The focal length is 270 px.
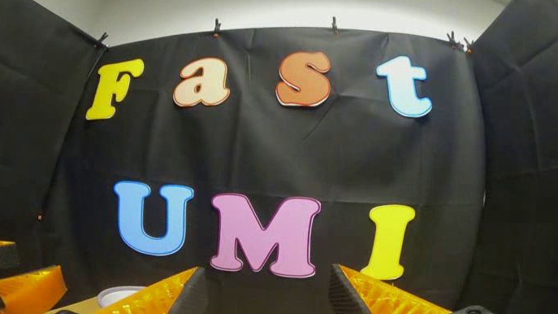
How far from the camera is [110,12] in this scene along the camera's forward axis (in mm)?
2100

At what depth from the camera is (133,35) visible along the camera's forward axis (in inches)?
76.36

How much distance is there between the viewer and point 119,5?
212.3cm

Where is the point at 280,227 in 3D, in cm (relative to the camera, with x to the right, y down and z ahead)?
(0.7, 25.6, 80.6)

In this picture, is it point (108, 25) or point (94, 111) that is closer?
point (94, 111)

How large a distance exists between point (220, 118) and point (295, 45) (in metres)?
0.483

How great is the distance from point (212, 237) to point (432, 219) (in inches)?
30.91

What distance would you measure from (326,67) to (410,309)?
3.358 ft

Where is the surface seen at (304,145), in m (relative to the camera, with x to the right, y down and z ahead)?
(0.087, -0.046, 0.892)

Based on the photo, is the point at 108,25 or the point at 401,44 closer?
the point at 401,44

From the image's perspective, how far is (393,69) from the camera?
98.1 cm

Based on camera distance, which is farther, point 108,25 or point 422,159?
point 108,25

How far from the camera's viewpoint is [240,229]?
805mm

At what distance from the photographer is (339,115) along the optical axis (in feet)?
3.016

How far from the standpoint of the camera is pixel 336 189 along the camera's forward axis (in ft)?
2.774

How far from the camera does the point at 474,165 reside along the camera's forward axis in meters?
0.847

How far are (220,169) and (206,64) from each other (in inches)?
20.10

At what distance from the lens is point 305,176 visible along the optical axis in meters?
0.858

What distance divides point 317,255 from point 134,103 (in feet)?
3.297

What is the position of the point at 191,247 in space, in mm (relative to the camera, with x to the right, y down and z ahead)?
(-296, 352, 802)

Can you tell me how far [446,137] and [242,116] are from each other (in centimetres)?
81.0
